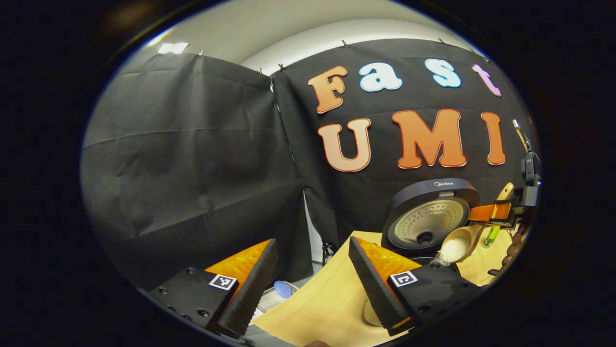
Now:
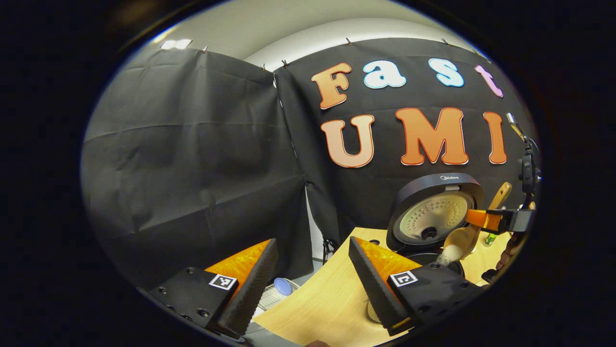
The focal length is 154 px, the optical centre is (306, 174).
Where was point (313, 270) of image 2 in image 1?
[312, 273]
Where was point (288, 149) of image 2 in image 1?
[285, 153]
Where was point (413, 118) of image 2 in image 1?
[409, 121]
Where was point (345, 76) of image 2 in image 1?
[341, 79]
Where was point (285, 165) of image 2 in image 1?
[283, 169]
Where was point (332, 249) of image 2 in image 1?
[331, 252]
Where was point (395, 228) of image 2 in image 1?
[390, 233]
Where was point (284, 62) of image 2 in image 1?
[280, 66]
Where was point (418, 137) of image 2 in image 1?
[415, 140]
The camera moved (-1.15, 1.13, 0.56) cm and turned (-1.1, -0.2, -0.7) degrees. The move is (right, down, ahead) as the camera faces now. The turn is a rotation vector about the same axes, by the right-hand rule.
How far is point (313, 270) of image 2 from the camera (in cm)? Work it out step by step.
Same point in image 1: (312, 273)
Lens distortion: too large to triangulate
Depth ≈ 125.7 cm
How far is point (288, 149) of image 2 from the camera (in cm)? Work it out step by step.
Same point in image 1: (285, 153)
Lens distortion: small
Without the rotation = (285, 153) rotated by (1.1, 0.2, 0.7) degrees = (286, 150)
Shift in x = 286 − 288 = -2 px, too small to triangulate
Depth ≈ 101.6 cm
